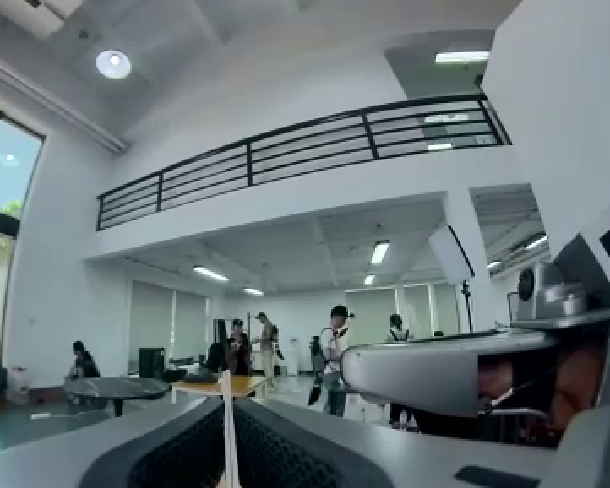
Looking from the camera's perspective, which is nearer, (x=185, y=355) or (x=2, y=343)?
(x=2, y=343)

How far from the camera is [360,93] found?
319.2 centimetres

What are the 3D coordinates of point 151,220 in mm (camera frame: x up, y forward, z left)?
(370, 2994, 2006)

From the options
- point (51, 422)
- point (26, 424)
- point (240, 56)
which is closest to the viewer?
point (26, 424)

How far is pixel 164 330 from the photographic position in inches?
189.57

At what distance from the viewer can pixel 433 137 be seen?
9.032ft

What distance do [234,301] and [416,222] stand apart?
178.09 inches

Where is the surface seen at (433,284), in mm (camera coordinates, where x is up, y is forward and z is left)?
(-923, 6391, -3210)

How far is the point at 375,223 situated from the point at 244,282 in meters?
3.302

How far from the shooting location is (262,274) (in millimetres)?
5507

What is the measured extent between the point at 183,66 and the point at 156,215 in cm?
300.1

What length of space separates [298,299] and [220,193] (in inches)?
146.10

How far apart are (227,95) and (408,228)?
3.284 m

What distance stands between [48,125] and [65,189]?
117.7cm

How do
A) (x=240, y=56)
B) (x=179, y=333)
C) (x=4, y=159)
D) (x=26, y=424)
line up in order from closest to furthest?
(x=26, y=424) < (x=4, y=159) < (x=240, y=56) < (x=179, y=333)

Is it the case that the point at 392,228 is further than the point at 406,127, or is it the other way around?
the point at 392,228

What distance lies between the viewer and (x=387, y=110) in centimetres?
298.3

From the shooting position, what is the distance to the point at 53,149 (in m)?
2.747

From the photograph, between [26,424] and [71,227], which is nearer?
[26,424]

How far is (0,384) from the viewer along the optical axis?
1296 millimetres

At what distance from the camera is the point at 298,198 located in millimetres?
2655

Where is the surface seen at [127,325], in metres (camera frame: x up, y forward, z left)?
(-1.462, 3.734, 3.177)

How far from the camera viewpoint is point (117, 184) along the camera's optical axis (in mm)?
3643
